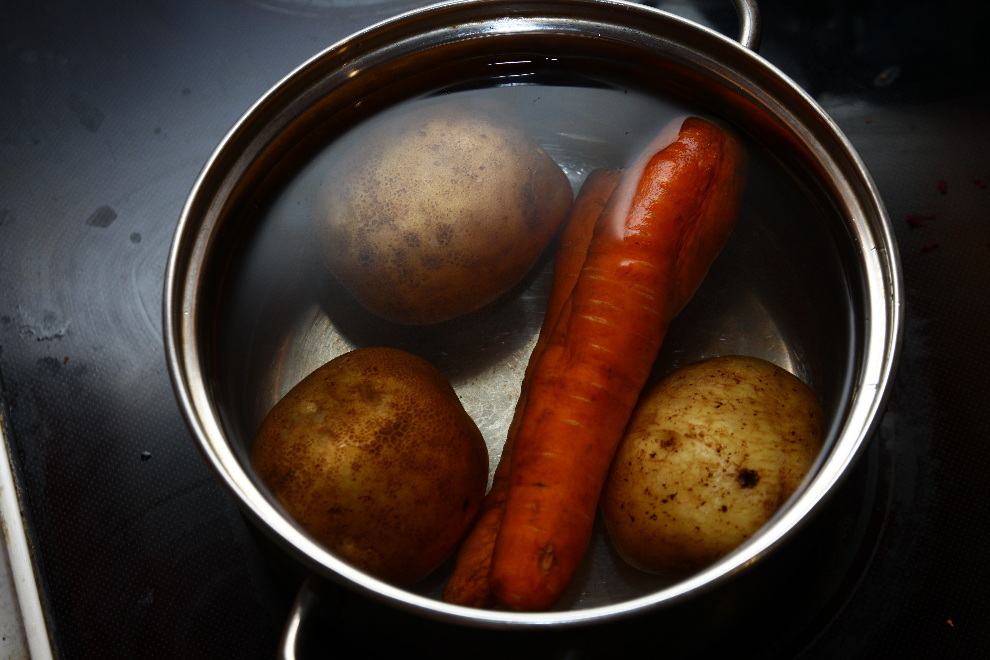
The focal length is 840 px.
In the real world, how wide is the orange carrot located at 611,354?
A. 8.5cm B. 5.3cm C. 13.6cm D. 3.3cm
D.
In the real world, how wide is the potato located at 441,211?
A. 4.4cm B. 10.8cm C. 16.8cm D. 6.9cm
D.
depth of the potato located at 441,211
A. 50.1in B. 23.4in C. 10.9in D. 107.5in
C.
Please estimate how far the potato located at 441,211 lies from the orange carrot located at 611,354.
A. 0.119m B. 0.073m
B.
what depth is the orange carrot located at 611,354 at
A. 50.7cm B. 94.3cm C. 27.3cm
C.
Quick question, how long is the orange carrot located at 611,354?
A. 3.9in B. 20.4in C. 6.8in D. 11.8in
C.
